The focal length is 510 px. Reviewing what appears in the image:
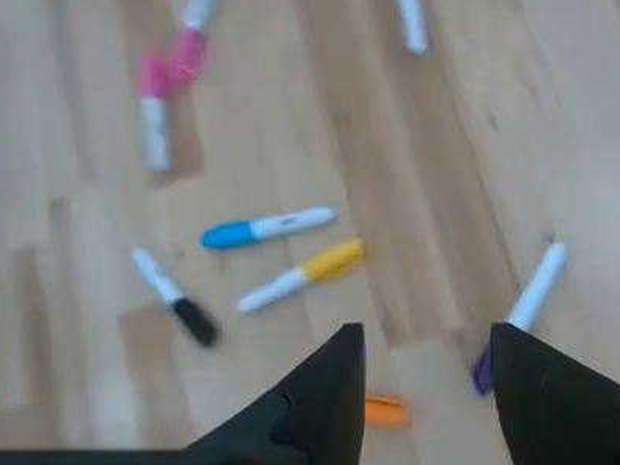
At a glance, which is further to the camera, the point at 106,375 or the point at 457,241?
the point at 106,375

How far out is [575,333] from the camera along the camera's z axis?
9.35 inches

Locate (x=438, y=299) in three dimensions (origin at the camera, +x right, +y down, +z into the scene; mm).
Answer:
(71, 37, 270)

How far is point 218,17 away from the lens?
366 millimetres

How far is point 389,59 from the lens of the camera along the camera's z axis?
30.7 centimetres

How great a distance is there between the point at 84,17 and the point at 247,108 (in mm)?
174

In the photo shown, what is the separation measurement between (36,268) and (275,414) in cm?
38.3

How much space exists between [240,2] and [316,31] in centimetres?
6.6

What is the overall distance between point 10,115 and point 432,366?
1.260 feet

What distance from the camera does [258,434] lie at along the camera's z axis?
0.062 m

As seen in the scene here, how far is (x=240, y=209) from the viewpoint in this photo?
13.11 inches

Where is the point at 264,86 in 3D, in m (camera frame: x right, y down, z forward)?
(-0.028, -0.095, 0.340)

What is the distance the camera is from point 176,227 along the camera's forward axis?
1.153ft

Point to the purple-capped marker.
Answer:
(521, 313)

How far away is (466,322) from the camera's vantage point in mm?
261

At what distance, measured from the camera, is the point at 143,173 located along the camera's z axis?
0.371 m

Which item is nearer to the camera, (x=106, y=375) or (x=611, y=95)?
(x=611, y=95)
